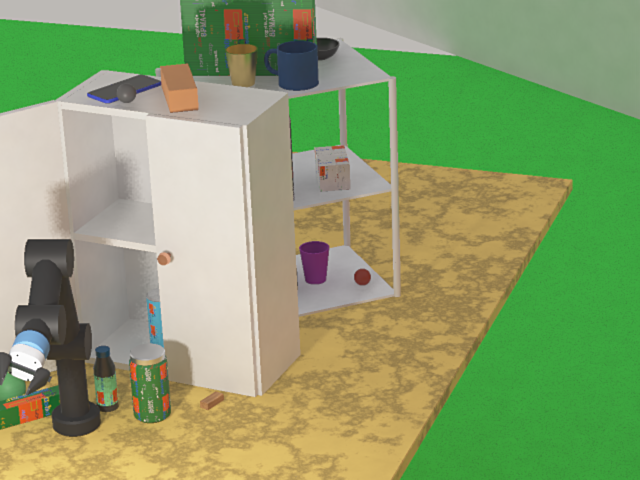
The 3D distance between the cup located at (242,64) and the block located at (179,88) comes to 0.34 m.
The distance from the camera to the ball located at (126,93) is 3.94 m.
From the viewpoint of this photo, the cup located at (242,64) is 4.20 m away.
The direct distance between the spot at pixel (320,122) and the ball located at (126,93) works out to 3.96 m.
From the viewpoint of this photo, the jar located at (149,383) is 3.94 m away.
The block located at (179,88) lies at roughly 3.89 m from the camera.
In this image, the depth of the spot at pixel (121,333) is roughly 4.32 m.
